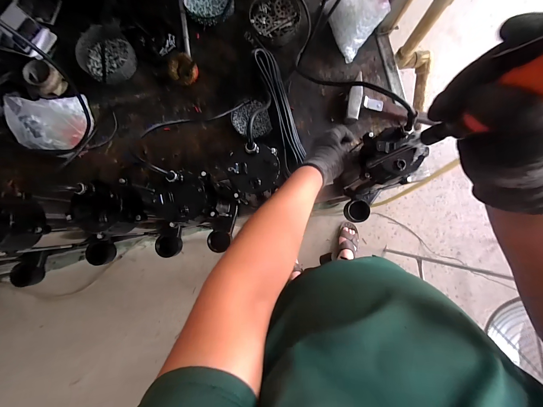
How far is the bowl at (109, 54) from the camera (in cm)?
65.9
